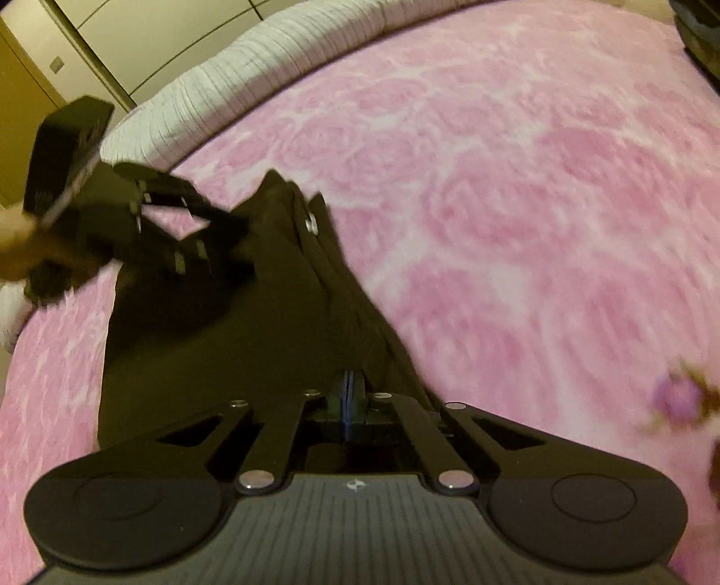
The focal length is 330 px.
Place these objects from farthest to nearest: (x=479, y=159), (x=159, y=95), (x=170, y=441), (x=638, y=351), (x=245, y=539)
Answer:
1. (x=159, y=95)
2. (x=479, y=159)
3. (x=638, y=351)
4. (x=170, y=441)
5. (x=245, y=539)

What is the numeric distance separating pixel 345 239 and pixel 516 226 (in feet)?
0.411

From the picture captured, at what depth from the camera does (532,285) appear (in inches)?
6.77

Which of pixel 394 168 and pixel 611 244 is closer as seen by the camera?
pixel 611 244

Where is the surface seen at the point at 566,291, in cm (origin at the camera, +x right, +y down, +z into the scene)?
(11.2, -1.2, 16.1)

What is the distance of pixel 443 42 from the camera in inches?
16.44

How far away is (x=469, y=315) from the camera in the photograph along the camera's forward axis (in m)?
0.180

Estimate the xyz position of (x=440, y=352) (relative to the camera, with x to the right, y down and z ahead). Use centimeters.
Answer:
(4.1, 2.1, 17.7)

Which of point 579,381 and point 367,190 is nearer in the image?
point 579,381

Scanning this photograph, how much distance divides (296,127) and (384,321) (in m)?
0.361

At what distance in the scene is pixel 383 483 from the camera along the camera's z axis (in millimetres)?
57

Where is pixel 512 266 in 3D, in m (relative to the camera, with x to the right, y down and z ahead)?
(0.088, -0.027, 0.183)

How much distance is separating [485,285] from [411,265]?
0.051m

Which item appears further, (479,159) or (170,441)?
(479,159)

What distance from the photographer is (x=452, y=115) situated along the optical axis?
285 millimetres

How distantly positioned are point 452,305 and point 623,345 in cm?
10.0

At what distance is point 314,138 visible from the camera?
36.9 cm

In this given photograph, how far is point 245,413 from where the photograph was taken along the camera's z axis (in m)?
0.085

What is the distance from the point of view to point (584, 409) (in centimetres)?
12.9

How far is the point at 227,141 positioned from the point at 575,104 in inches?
21.49

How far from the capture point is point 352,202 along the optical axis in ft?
0.892

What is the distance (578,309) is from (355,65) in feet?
1.845

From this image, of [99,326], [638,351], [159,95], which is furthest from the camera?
[159,95]
